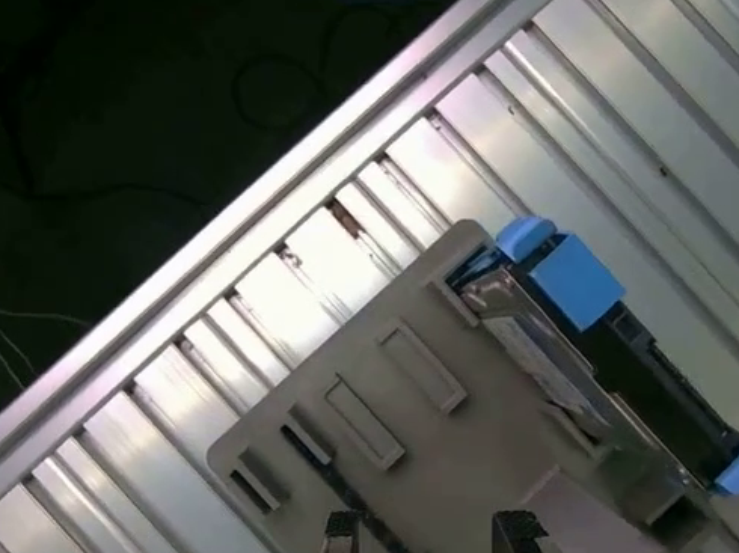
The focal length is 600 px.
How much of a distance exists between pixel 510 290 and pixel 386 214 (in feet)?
0.52

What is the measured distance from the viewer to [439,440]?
33.6cm

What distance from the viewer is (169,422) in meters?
0.35

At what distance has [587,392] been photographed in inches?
8.73

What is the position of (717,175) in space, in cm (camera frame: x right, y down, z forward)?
(20.9, -6.1, 35.4)

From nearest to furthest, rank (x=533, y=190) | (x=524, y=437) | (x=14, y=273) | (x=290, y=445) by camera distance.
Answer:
1. (x=290, y=445)
2. (x=524, y=437)
3. (x=533, y=190)
4. (x=14, y=273)

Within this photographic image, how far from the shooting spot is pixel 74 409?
35.2 centimetres

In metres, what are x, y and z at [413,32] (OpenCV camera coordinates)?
(0.091, -0.494, 1.232)

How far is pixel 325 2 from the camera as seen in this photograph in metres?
1.24

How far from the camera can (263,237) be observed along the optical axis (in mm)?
358

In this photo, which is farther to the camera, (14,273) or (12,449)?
(14,273)

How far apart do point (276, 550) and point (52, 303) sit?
3.431 feet

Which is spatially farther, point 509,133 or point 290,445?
point 509,133

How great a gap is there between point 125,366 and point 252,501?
0.11 m

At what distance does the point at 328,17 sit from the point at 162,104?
376 millimetres

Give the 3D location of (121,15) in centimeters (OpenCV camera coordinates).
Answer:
(-49.6, -52.3, 123.7)

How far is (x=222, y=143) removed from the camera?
1220 mm

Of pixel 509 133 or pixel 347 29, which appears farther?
pixel 347 29

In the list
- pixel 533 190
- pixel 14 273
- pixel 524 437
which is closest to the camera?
pixel 524 437

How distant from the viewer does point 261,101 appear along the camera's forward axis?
1.22m

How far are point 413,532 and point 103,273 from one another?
104.7 cm

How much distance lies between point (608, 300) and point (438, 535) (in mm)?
203

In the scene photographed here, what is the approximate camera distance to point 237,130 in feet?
4.00
